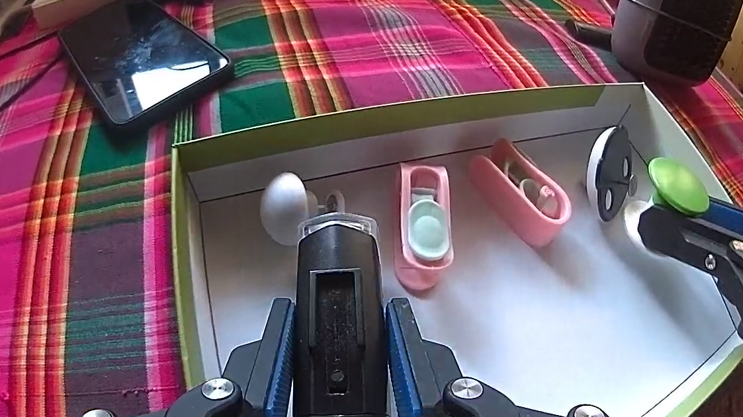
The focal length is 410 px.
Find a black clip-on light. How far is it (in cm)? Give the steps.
Location: (337, 320)
Edge pixels: (296, 323), (384, 323)
Apparent size = 384 - 296 = 88 px
Real size ≈ 2.4 cm
Distance from the camera = focal length * real size / apparent size = 410 * 2.4 / 88 = 11.2 cm
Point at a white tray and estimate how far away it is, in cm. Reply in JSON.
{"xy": [393, 143], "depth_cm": 16.6}
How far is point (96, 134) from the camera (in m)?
0.19
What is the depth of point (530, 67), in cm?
23.4
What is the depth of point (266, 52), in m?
0.23
